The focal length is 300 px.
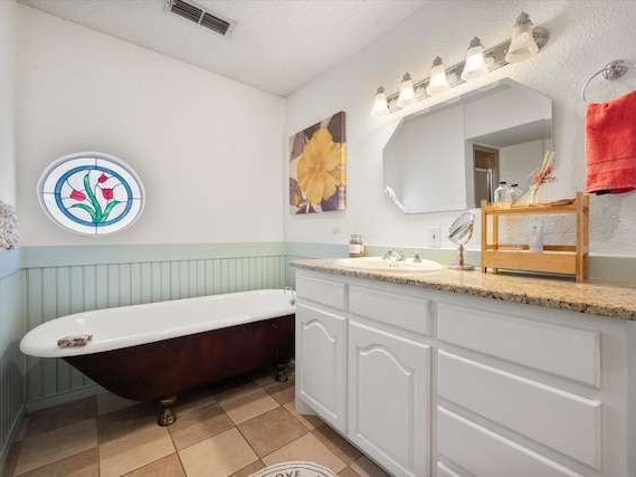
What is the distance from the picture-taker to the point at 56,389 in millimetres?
1966

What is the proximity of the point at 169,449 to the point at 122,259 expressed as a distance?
1.32 m

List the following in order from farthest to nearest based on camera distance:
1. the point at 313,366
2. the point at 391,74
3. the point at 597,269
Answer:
the point at 391,74 → the point at 313,366 → the point at 597,269

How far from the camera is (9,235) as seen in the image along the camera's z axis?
154cm

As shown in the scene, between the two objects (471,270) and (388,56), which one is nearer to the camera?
(471,270)

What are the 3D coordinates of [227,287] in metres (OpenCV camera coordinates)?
(-0.81, 0.44, 2.68)

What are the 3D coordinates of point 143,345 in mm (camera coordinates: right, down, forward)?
(-900, 556, 1556)

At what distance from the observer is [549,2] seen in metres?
1.28

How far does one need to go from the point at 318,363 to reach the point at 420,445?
0.65 m

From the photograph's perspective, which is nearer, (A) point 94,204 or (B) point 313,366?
(B) point 313,366

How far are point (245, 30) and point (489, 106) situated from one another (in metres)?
1.65

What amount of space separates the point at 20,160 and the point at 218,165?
4.04 feet

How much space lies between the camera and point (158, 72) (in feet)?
7.64

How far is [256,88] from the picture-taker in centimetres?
282

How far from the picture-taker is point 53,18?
6.42 ft

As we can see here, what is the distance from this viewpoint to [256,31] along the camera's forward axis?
204cm

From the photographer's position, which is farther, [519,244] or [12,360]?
[12,360]

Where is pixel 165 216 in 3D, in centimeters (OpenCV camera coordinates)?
(-121, -18, 239)

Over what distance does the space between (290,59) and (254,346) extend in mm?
2169

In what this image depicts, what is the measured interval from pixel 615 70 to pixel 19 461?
3.10 m

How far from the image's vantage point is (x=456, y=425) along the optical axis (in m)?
1.00

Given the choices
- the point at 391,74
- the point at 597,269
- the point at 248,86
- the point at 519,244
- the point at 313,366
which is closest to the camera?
the point at 597,269

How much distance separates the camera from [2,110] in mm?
1579
